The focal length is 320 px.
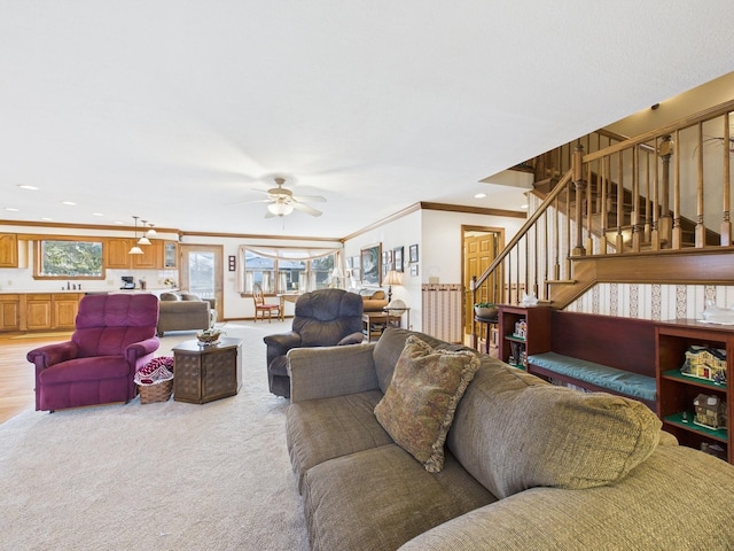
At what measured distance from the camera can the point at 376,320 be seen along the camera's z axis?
16.8 feet

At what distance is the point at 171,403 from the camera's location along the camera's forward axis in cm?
288

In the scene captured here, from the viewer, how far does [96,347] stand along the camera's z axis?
3.04 m

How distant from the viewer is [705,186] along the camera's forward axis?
3.42m

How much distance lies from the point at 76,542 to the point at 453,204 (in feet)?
17.4

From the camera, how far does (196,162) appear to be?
3.34 m

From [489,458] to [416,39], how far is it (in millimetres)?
1927

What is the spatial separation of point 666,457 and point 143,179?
5.02 meters

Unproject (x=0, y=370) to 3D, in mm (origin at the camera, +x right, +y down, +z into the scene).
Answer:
(-4558, 1177, 3926)

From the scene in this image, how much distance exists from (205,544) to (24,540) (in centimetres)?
83

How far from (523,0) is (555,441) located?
1.78 metres

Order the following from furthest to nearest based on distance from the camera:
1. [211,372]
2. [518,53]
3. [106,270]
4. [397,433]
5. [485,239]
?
[106,270], [485,239], [211,372], [518,53], [397,433]

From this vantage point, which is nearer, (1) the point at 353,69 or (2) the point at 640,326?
(1) the point at 353,69

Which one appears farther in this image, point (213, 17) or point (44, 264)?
point (44, 264)

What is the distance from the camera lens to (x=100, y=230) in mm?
7164

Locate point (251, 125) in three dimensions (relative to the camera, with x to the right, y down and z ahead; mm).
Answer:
(-932, -1211, 2553)

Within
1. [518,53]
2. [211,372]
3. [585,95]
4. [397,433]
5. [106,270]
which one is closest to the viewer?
[397,433]

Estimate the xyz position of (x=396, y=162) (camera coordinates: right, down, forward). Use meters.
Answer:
(0.31, -1.22, 3.39)

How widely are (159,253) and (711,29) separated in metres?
9.01

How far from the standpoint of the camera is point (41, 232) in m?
6.86

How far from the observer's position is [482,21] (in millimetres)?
1525

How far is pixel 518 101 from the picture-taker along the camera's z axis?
2.22 metres

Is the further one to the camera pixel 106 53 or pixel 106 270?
pixel 106 270
